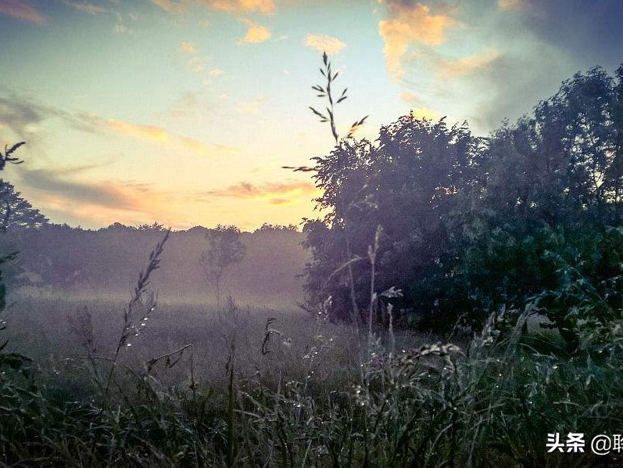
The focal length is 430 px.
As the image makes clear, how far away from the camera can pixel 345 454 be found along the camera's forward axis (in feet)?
8.43

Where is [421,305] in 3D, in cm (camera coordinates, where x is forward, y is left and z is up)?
(1636, -421, -274)

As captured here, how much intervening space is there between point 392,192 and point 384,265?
288 centimetres

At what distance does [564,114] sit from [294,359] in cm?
1599

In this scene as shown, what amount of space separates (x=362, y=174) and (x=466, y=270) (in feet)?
18.2

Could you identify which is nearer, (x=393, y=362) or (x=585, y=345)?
(x=393, y=362)

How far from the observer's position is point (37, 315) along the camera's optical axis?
17678 millimetres

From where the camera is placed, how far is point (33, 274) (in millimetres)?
55478

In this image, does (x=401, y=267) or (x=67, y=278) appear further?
(x=67, y=278)

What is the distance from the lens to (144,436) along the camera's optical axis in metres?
1.61

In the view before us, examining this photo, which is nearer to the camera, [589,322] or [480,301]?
[589,322]

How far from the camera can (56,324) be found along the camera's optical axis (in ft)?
50.8

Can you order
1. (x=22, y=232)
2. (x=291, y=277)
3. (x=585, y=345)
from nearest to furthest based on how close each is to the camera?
1. (x=585, y=345)
2. (x=22, y=232)
3. (x=291, y=277)

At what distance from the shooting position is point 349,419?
3128 millimetres

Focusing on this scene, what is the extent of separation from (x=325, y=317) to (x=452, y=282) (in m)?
13.9

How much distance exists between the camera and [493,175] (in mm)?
14527

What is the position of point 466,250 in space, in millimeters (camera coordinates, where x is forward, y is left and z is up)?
(14414, -5205, -540)

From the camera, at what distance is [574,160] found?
52.0ft

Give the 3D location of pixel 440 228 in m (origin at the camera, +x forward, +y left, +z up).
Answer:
(16.61, -5.00, 0.20)

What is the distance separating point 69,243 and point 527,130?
4868 cm

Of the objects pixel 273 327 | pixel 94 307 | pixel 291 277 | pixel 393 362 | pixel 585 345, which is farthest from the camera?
pixel 291 277

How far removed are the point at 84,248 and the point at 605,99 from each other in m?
52.4

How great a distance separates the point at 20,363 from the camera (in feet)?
7.56
